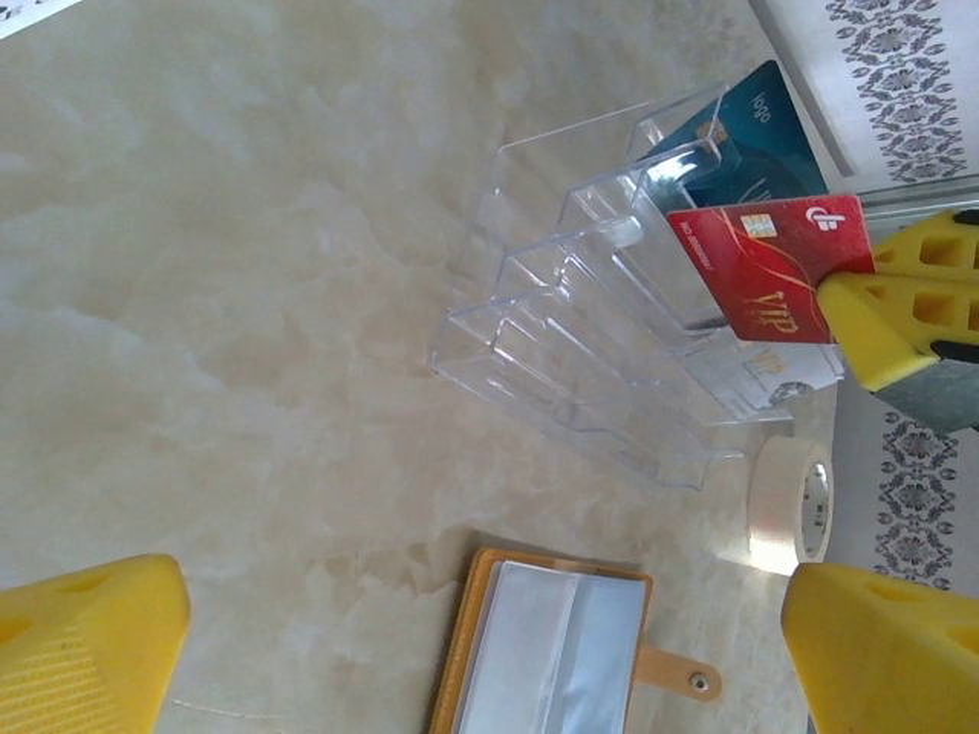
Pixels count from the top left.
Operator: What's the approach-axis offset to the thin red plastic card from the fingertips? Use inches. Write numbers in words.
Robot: five inches
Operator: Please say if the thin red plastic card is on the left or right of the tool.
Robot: right
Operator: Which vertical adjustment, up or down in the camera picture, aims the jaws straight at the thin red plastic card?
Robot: up
